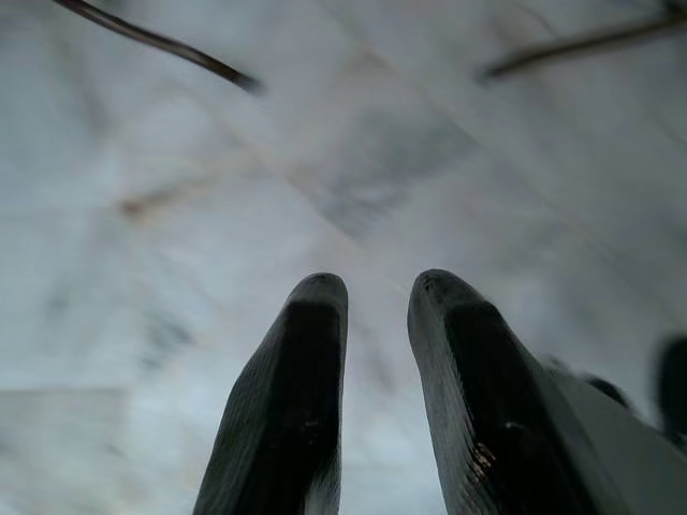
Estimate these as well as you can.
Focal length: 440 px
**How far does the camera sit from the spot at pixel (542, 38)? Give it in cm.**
approx. 80 centimetres

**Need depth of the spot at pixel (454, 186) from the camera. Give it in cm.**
approx. 77 centimetres

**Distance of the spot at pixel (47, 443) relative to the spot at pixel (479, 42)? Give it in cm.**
approx. 110 centimetres

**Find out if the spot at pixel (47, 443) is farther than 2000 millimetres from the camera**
no

